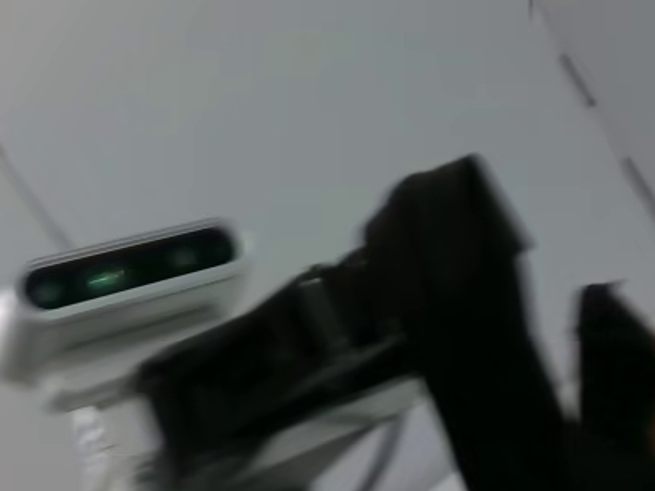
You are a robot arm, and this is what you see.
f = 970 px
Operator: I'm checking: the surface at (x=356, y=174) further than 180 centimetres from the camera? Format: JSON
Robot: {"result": false}
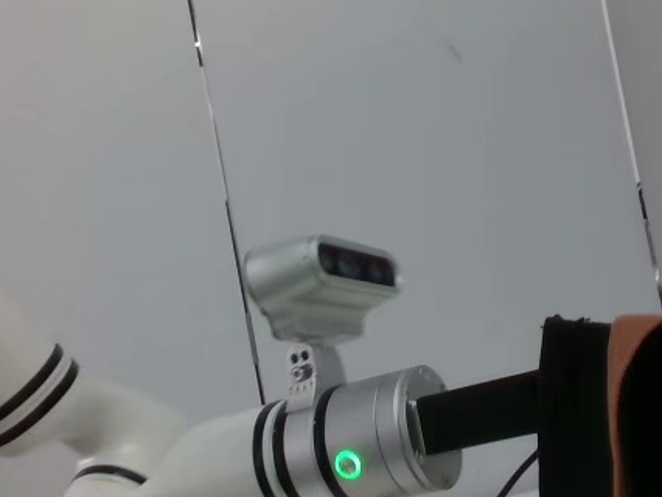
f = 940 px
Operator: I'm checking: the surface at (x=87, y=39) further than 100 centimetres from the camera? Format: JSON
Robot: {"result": false}
